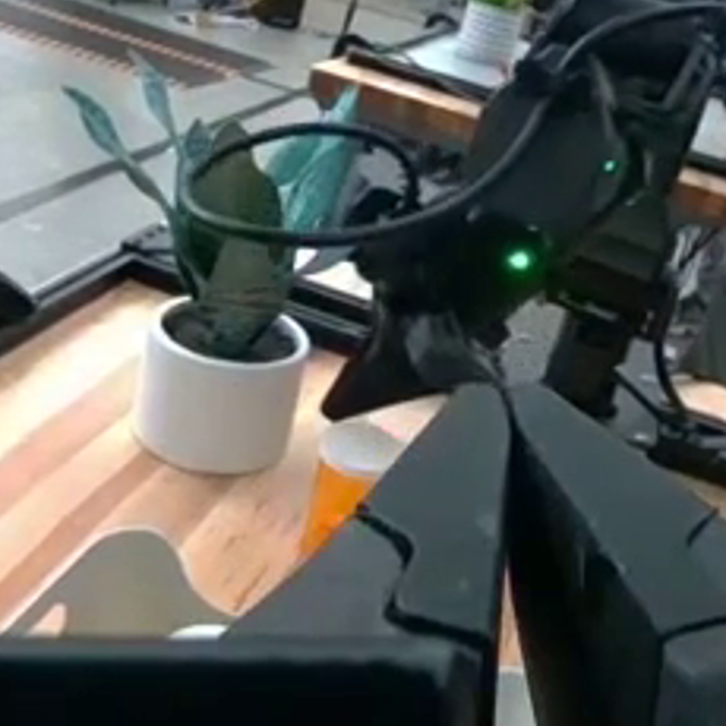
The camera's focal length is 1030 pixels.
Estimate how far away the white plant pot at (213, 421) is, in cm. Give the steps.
Real span ≈ 9.4 cm
Edge pixels: (139, 375), (295, 404)
Apparent span = √((295 - 139)² + (404 - 375)²) = 159 px
Distance from the camera = focal length · real span / apparent span = 1030 · 9.4 / 159 = 60.9 cm
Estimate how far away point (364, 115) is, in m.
1.928
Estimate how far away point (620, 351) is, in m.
0.756
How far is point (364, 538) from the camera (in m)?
0.070
